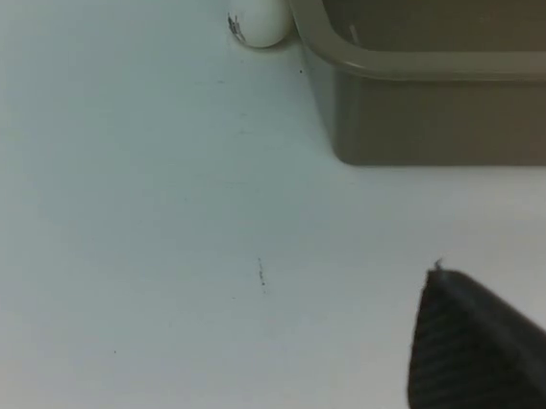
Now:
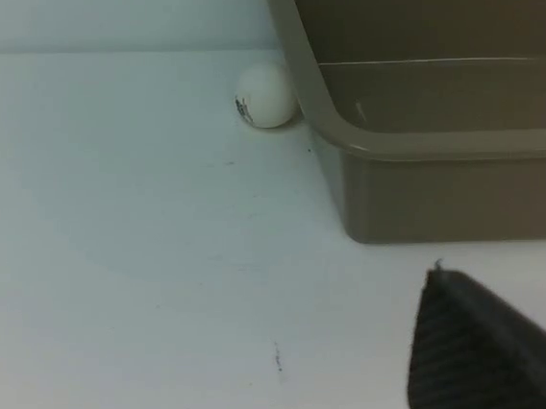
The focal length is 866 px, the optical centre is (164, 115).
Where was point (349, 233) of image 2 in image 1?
[338, 155]
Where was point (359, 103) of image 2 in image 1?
[353, 25]
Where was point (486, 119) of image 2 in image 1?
[481, 46]
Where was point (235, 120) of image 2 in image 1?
[226, 38]
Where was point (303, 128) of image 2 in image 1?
[296, 48]
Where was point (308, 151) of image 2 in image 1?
[299, 71]
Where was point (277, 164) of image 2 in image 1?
[268, 84]
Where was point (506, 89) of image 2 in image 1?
[502, 17]
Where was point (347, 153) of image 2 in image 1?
[342, 70]
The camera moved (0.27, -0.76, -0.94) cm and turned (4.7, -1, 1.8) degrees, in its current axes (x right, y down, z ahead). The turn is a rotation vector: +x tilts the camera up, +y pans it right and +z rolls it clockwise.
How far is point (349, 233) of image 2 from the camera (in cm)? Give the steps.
Same point in image 1: (338, 155)
Lens distortion: small
Corrected for the turn = (338, 155) rotated by (-4.7, 1, -1.8) degrees = (357, 221)
Disparity in y = 221 − 233 = -12 px
Pixels from centre = 221 − 115 = 106 px
Depth = (focal length × move down − pixels from centre × move ahead) ÷ disparity = (866 × (-0.76) − 106 × (-0.94)) ÷ (-12) = (-658.16 − (-99.64)) ÷ (-12) = -558.52 ÷ (-12) = 46.5 cm
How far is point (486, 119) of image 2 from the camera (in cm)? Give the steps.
Same point in image 1: (481, 46)
Lens distortion: small
Corrected for the turn = (481, 46) rotated by (-4.7, 1, -1.8) degrees = (496, 107)
Disparity in y = 107 − 119 = -12 px
Pixels from centre = 107 − 115 = -8 px
Depth = (focal length × move down − pixels from centre × move ahead) ÷ disparity = (866 × (-0.76) − (-8) × (-0.94)) ÷ (-12) = (-658.16 − 7.52) ÷ (-12) = -665.68 ÷ (-12) = 55.5 cm
